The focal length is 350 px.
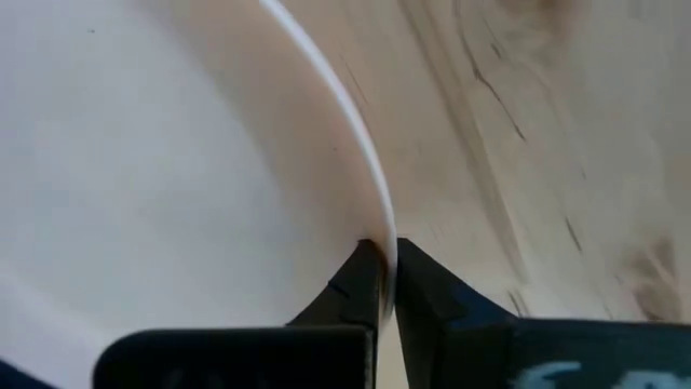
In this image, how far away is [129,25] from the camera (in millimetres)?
95

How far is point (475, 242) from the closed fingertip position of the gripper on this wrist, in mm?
33

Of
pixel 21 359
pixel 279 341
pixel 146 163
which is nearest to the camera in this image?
pixel 279 341

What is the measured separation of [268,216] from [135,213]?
5.0 centimetres

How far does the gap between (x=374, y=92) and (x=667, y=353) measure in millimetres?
81

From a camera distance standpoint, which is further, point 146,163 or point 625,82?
point 146,163

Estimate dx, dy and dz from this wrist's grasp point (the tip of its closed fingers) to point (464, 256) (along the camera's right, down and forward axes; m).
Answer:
(0.029, 0.003, 0.013)

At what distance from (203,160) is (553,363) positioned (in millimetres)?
107

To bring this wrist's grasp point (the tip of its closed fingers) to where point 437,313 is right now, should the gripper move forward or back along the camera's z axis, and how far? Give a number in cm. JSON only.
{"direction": "back", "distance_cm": 4.6}

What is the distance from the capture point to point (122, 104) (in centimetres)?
10.6

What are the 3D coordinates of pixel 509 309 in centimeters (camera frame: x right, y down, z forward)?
(5.9, 4.3, 13.2)

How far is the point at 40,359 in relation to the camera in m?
0.150

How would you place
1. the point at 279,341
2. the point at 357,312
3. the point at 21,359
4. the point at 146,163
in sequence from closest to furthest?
the point at 279,341
the point at 357,312
the point at 146,163
the point at 21,359

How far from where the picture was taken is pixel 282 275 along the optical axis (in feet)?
0.425

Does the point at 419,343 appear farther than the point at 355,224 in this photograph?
No

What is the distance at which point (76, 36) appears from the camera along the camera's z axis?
97 mm

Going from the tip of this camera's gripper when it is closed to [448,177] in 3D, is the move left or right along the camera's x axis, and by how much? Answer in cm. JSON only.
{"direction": "right", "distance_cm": 1.9}

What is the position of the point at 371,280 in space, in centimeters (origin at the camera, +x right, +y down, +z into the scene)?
(0.4, 1.9, 7.7)

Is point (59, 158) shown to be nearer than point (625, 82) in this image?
No

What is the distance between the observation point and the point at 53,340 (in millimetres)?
150

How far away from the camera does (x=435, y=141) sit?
0.103m

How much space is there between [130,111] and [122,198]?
33 mm

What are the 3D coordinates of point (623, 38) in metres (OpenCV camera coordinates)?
(0.066, -0.038, 0.085)

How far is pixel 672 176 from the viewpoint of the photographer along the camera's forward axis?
3.93 inches

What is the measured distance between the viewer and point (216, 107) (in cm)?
10.5

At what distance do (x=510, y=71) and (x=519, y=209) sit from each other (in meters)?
0.043
